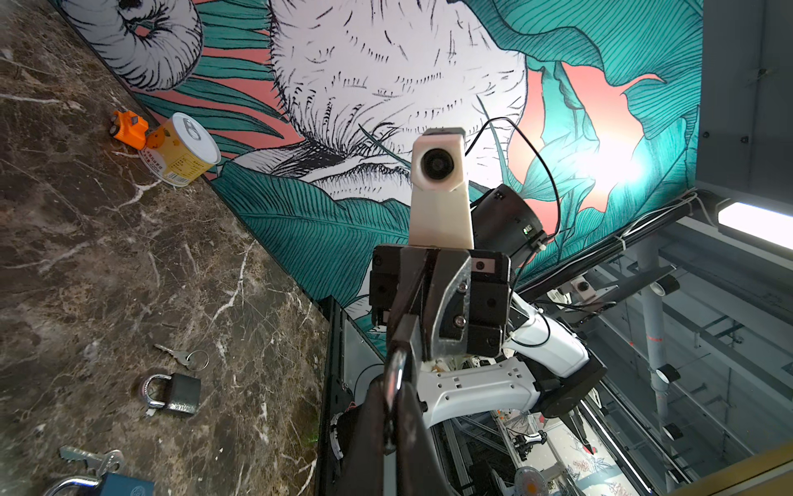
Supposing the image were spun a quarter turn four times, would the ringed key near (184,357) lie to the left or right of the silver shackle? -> left
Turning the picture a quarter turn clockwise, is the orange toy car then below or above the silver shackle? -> above
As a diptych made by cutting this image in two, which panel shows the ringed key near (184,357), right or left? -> left
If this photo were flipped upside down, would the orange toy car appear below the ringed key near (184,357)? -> yes
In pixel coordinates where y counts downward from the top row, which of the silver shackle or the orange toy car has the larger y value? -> the silver shackle
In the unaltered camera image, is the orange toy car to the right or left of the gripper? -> left
